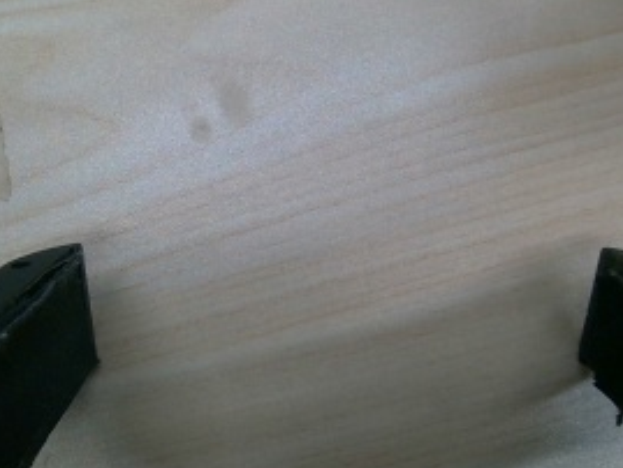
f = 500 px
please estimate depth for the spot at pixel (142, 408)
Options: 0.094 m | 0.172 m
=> 0.094 m
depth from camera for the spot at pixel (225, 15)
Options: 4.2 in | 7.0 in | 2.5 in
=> 4.2 in
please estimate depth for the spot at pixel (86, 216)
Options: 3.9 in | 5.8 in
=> 3.9 in
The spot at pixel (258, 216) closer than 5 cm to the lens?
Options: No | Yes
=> No
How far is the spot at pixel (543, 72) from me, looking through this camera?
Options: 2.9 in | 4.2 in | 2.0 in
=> 4.2 in
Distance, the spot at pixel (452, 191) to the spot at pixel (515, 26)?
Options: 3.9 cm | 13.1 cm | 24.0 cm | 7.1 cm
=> 3.9 cm
